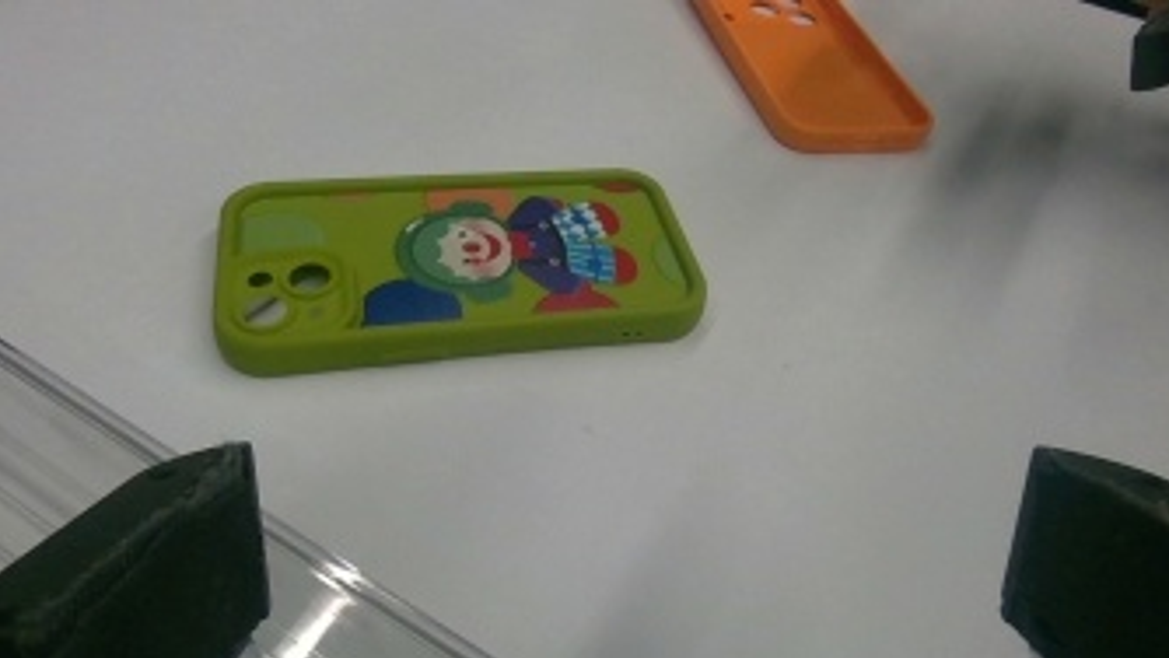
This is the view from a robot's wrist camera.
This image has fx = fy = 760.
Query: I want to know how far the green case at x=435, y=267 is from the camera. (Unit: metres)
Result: 0.238
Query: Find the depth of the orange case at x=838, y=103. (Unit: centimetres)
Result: 35.3
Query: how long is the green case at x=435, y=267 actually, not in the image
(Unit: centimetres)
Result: 14.7
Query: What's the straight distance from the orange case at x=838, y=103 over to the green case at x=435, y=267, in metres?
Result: 0.228
